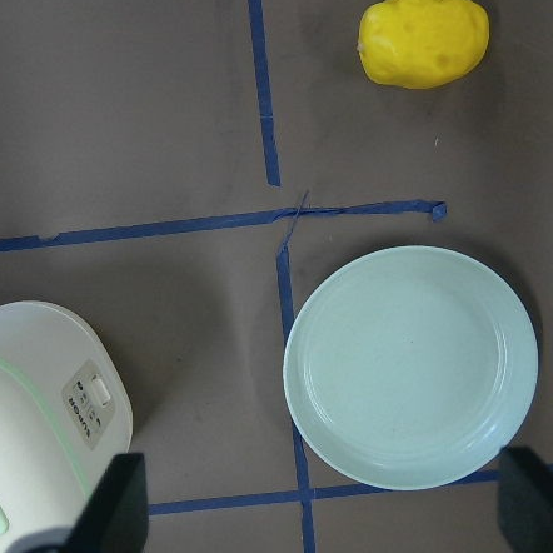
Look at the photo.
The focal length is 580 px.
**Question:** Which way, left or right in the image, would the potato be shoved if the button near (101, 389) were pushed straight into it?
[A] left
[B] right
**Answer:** B

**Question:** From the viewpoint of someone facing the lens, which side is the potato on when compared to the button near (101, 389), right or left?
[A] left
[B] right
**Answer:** A

